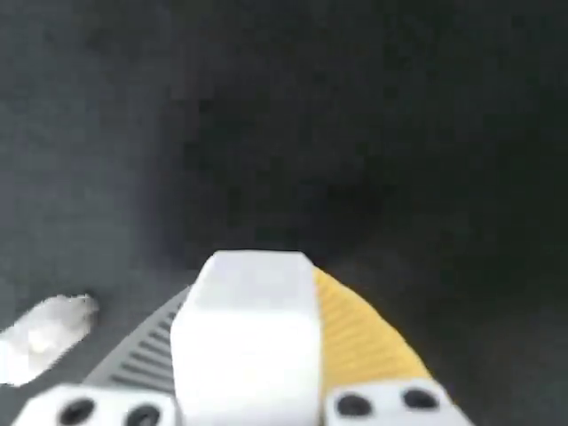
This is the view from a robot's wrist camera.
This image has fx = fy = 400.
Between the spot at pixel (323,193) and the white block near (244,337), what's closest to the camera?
white block near (244,337)

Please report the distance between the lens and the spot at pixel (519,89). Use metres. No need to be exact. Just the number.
0.10

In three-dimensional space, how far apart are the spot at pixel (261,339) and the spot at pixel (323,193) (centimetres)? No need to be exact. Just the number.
6

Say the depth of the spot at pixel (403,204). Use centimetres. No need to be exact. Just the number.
12

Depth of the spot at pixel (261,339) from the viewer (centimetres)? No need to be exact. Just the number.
7

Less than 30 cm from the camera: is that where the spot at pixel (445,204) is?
yes

